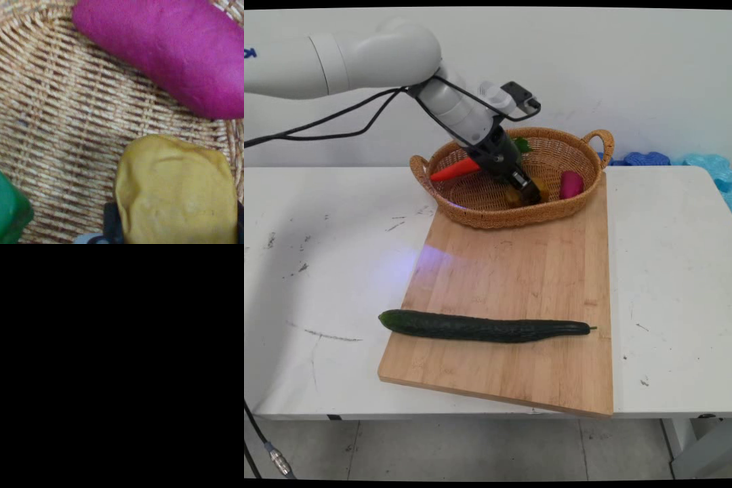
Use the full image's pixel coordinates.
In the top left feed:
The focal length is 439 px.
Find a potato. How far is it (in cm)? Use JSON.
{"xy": [178, 210], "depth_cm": 16.8}
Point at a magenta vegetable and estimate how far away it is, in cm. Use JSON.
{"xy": [178, 52], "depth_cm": 21.9}
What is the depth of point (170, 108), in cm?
25.8
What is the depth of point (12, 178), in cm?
24.0
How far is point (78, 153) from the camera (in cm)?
24.6
